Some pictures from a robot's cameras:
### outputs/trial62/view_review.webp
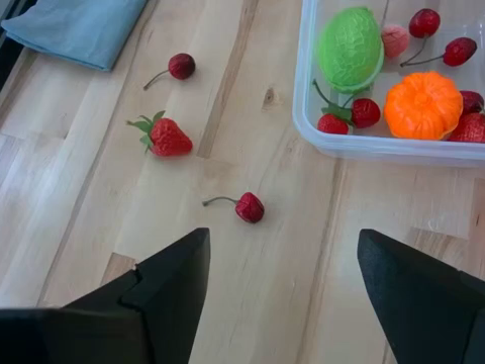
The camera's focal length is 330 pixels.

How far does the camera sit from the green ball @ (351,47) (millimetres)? 238 millimeters
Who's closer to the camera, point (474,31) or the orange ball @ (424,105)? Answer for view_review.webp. The orange ball @ (424,105)
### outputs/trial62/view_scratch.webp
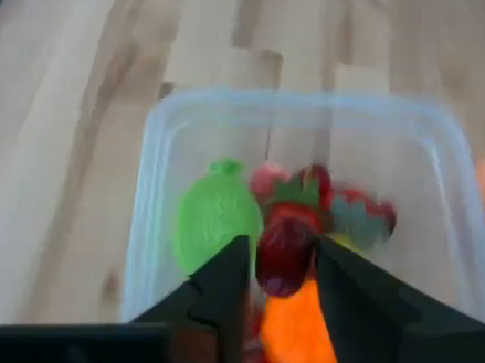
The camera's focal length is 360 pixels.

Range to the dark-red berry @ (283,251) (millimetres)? 101 millimeters
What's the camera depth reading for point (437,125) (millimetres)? 196 millimeters
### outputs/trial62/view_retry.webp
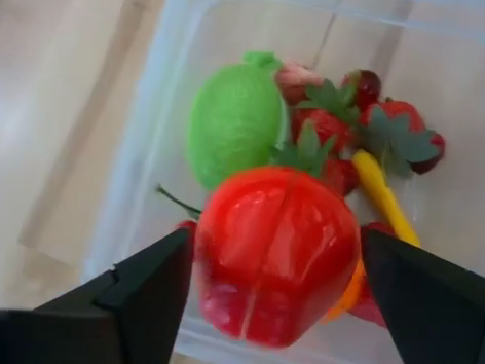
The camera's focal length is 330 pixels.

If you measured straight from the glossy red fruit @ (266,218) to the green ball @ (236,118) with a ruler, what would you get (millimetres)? 70 millimeters
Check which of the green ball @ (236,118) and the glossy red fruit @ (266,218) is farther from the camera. The green ball
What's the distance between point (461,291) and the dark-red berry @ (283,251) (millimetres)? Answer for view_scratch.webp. 187 millimeters
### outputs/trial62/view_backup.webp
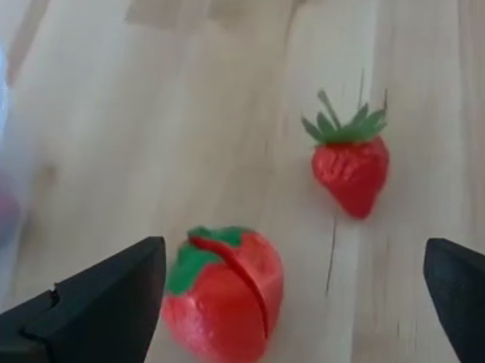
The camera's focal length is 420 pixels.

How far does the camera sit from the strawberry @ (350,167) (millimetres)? 162 millimeters
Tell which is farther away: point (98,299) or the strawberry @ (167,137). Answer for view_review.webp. The strawberry @ (167,137)
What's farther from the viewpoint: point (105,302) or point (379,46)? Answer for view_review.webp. Point (379,46)
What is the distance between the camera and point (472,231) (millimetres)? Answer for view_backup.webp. 178 millimeters
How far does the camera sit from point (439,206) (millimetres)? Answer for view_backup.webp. 182 millimeters
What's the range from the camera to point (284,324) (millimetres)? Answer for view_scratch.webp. 182 millimeters
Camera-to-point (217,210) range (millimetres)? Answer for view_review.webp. 270 millimeters
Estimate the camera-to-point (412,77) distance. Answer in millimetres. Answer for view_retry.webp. 204 millimeters
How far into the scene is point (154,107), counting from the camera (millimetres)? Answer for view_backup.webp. 205 millimeters
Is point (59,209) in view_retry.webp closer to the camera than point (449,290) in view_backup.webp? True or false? False
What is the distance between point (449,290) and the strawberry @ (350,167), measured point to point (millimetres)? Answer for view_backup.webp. 75 millimeters
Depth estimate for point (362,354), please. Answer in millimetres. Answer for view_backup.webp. 161 millimeters
